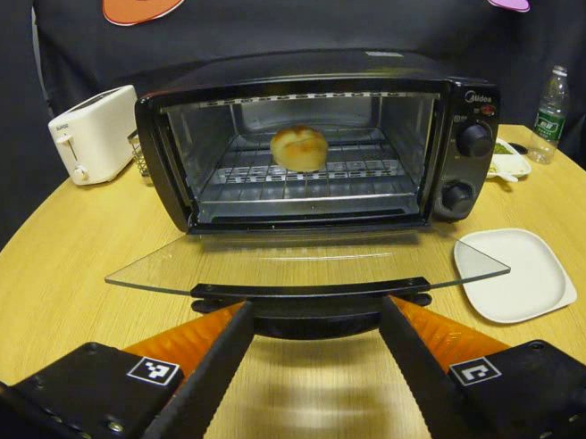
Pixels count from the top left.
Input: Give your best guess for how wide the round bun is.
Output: Around 6.5 cm.
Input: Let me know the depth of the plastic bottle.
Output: Around 35.8 cm.
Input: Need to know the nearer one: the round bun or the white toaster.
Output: The round bun.
